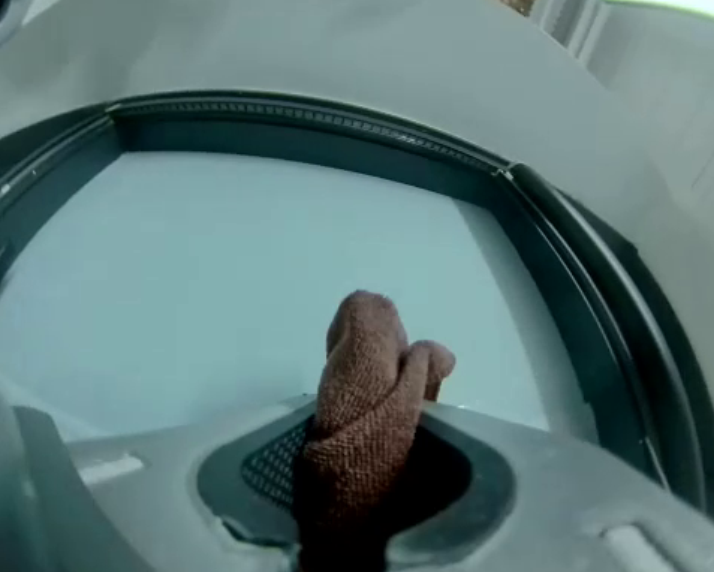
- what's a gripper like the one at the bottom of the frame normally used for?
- grasping and holding objects
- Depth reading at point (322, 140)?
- 32.4 cm from the camera.
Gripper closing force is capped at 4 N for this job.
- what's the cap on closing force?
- 4 N
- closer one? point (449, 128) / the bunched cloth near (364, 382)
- The bunched cloth near (364, 382), it seems.
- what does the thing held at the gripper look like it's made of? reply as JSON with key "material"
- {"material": "terry-like fabric"}
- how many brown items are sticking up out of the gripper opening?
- just one
